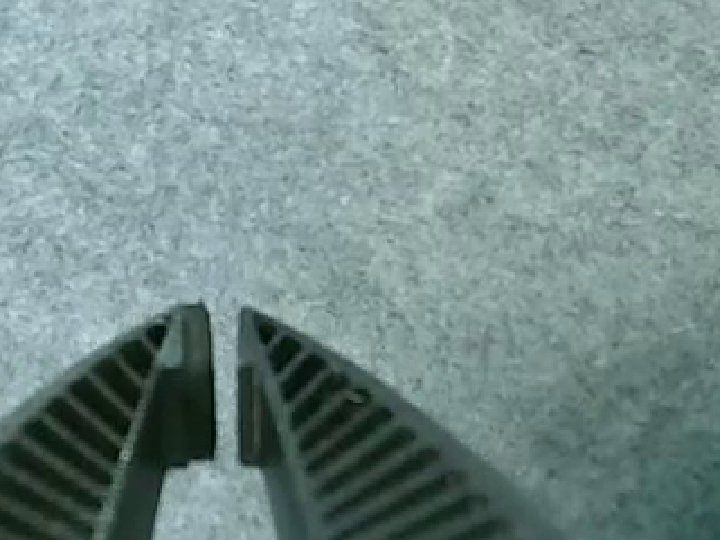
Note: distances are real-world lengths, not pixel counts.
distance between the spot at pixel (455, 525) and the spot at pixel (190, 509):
190 mm
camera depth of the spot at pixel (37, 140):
293 mm
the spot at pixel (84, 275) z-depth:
284 mm
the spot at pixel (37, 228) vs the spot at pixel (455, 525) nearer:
the spot at pixel (455, 525)
